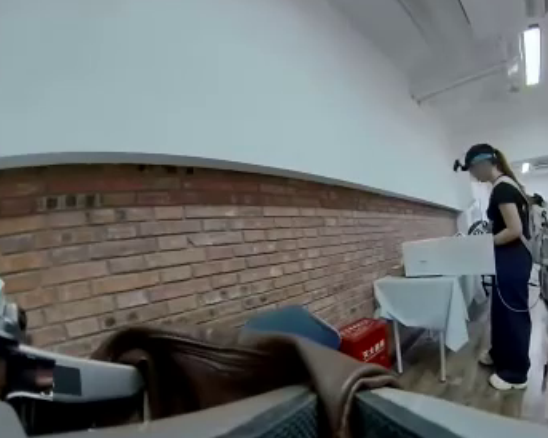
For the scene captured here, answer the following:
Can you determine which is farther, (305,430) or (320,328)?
(320,328)

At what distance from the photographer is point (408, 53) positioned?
92.60 inches

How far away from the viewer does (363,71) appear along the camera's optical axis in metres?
1.931

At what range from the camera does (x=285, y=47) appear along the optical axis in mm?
1370

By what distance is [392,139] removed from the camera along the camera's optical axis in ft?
6.471

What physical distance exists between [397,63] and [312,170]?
2434 millimetres

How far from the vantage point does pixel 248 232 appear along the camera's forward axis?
3.727 ft

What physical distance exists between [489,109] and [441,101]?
92.8 cm

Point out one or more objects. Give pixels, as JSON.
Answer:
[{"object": "chair", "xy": [296, 328]}]

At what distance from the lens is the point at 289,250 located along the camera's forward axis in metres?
1.246

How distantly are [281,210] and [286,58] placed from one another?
90.1 centimetres

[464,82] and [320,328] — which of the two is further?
[464,82]

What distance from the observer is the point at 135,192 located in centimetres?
90.1

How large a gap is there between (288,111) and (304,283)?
2.998 ft

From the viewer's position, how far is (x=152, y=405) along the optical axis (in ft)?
0.531

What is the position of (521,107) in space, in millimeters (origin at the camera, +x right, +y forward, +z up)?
(3503, 2386, 1944)

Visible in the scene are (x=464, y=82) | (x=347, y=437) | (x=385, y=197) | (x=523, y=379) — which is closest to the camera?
(x=347, y=437)

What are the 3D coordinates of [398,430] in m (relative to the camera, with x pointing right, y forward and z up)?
(0.038, 0.053, -0.070)
